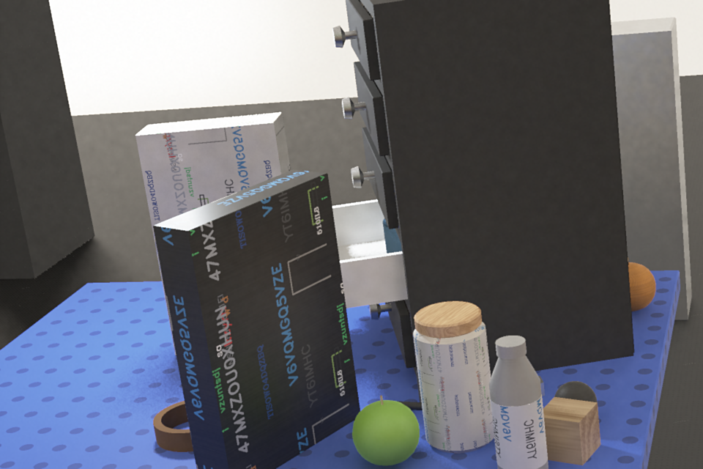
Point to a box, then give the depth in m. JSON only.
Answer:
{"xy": [260, 322], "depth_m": 1.444}

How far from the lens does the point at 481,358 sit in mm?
1443

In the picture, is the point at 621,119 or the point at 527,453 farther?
the point at 621,119

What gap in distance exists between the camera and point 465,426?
1451mm

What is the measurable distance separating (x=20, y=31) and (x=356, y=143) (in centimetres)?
165.1

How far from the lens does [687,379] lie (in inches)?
118.13

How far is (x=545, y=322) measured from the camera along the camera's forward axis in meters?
1.63

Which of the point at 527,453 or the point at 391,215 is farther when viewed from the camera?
the point at 391,215

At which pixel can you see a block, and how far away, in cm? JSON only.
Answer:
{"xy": [571, 430], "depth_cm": 139.9}

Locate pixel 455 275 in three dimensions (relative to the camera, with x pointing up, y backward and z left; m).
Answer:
(-0.048, -1.602, -0.122)

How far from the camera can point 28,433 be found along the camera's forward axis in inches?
65.49

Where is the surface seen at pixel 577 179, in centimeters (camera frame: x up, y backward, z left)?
(6.4, -158.2, -26.3)

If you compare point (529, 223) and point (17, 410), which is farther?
point (17, 410)

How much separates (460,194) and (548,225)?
0.11 metres

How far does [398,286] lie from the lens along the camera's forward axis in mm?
1629

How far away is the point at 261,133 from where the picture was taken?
172.9 cm

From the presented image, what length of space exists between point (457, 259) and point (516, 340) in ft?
0.82

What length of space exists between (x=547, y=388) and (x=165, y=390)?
49.0 cm

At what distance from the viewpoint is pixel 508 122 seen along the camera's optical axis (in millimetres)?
1554
